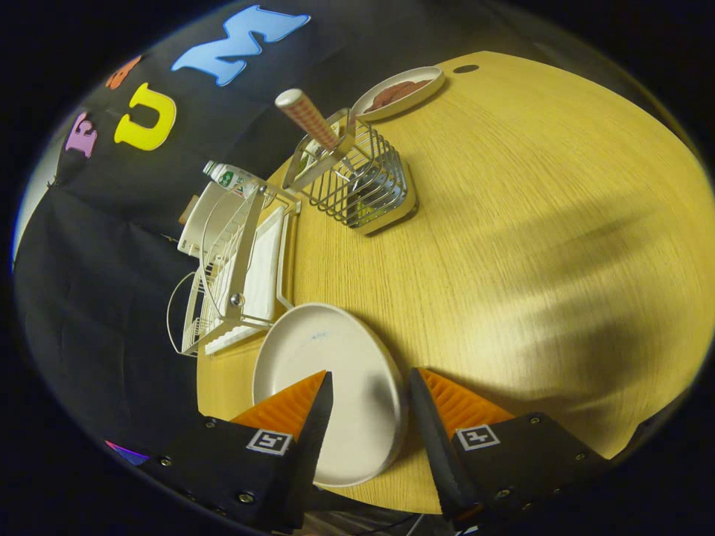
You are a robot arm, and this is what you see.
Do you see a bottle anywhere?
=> yes
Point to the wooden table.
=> [544, 246]
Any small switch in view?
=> no
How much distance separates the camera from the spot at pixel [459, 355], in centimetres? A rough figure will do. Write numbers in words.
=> thirteen centimetres
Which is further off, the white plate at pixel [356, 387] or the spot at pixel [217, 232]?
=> the spot at pixel [217, 232]
